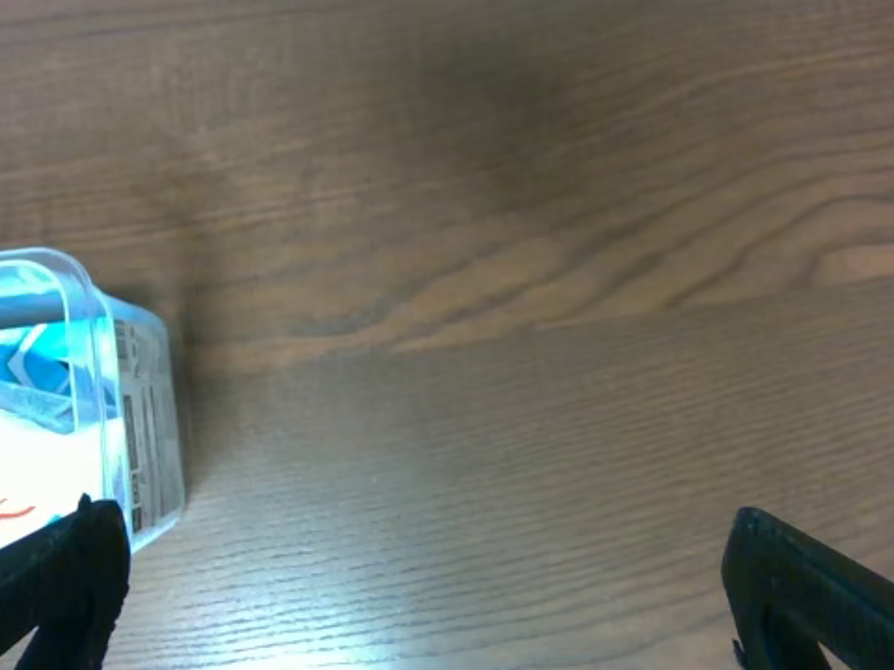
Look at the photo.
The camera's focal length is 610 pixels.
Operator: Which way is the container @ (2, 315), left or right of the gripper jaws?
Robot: left
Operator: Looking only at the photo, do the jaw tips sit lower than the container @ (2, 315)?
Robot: yes
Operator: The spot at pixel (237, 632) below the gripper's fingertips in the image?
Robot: yes
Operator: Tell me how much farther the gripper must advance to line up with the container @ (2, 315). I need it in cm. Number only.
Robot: 17.9
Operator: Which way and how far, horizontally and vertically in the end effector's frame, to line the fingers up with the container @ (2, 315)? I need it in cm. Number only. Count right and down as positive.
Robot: -19.4, 3.5
